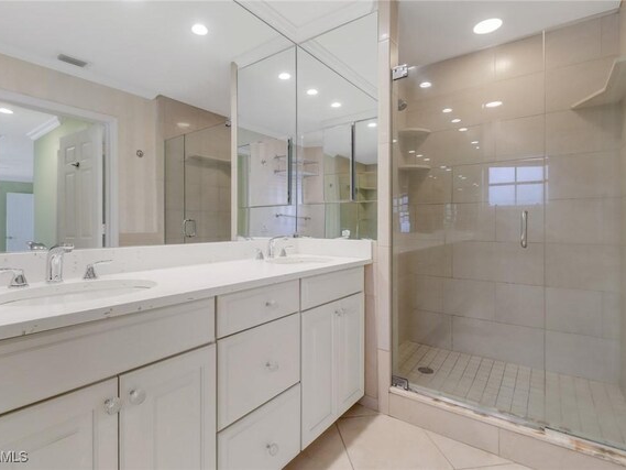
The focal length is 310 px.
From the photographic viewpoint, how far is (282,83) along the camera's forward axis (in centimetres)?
211

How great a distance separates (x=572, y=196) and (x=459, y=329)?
1.17 metres

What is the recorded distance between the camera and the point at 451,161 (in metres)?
2.36

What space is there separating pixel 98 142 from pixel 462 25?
7.18 feet

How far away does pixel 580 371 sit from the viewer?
1.98 meters

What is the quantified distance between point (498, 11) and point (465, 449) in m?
2.40

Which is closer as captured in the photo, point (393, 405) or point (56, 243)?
point (56, 243)

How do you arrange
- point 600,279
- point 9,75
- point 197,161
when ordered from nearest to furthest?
point 9,75
point 197,161
point 600,279

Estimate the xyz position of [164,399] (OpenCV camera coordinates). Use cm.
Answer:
(-40, 44, 82)

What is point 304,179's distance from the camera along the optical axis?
2187 mm

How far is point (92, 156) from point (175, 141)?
349 mm

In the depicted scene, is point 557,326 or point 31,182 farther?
point 557,326

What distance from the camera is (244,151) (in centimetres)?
186

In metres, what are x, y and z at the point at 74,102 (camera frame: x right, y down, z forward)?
(-0.88, -0.49, 1.12)

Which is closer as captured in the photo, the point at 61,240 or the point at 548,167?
the point at 61,240

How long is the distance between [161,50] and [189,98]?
0.23 meters

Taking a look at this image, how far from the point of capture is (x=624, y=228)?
1.72m

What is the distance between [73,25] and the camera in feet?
3.70

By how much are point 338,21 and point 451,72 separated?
98 cm

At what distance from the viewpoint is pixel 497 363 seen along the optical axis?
2.22 m

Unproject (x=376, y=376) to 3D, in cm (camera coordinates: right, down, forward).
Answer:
(36, 80, 178)

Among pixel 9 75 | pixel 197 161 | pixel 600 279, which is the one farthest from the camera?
pixel 600 279

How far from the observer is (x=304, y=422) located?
129 centimetres
